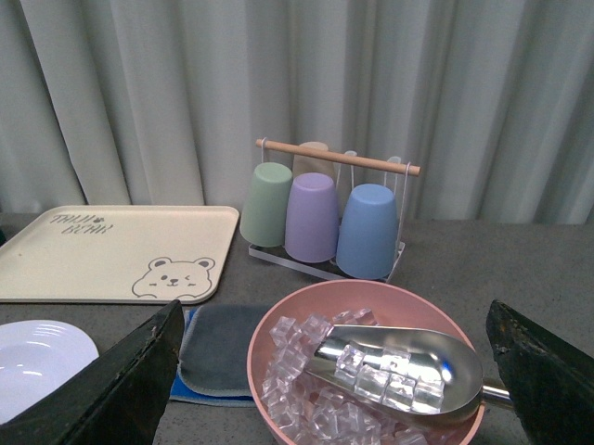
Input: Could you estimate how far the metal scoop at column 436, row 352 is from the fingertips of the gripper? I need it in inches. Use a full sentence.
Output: From the fingertips, the distance to the metal scoop at column 436, row 352 comes to 10 in.
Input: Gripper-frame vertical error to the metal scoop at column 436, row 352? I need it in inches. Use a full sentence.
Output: In the gripper's frame, the vertical correction needed to align with the metal scoop at column 436, row 352 is 7 in down.
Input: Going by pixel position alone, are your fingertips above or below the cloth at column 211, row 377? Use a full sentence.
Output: The fingertips appear above the cloth at column 211, row 377 in the shot.
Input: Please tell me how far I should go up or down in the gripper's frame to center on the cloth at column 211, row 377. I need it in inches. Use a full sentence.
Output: The TCP, moving up or down in the gripper frame to center on the cloth at column 211, row 377, needs to go 11 in down.
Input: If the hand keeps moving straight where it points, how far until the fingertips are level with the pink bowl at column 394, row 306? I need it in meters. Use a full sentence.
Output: The axial distance from the jaws to the pink bowl at column 394, row 306 is 0.22 m.
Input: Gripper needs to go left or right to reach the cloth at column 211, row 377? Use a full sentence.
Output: To bring the tool in line with the cloth at column 211, row 377, nudge it left.
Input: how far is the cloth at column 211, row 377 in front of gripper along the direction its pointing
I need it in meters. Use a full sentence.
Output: Projected onto the approach axis, the distance from the fingertips to the cloth at column 211, row 377 comes to 0.19 m.
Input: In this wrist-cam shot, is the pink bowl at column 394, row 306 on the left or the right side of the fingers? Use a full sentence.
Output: With the gripper as reference, the pink bowl at column 394, row 306 sits to the right.
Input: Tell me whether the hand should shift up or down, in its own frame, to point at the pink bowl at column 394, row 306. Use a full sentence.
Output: To aim directly at the pink bowl at column 394, row 306, the end effector must shift, in its own frame, down.
